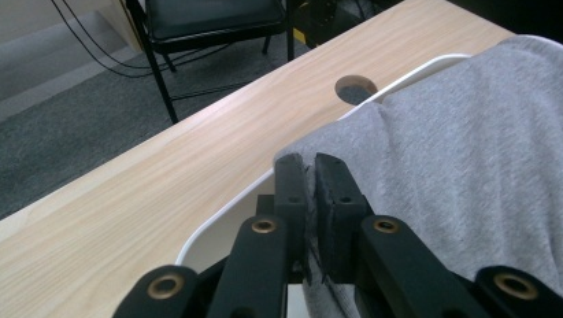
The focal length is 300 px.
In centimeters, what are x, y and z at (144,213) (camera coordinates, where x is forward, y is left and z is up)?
(25.8, 12.0, -4.7)

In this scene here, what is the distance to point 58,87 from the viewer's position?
1.25m

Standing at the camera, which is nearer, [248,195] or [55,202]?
[248,195]

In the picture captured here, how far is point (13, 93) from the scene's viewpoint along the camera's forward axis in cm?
122.5

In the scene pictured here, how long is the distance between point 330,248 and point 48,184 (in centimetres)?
123.5

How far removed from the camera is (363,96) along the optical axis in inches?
13.71

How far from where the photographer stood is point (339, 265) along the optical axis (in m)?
0.08

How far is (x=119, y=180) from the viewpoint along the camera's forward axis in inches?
10.83

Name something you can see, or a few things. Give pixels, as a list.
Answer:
- grey garment [469,154]

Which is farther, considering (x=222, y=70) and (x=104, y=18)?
(x=104, y=18)

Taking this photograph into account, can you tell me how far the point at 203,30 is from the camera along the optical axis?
809 millimetres

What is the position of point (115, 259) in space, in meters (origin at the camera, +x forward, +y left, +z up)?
(0.236, 0.133, -0.081)

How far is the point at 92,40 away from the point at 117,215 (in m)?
1.46

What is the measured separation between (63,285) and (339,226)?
0.806 feet

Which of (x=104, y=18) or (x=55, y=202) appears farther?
(x=104, y=18)

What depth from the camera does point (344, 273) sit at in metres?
0.08

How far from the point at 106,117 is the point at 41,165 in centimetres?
27.5

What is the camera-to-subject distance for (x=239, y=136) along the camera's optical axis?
0.30 metres
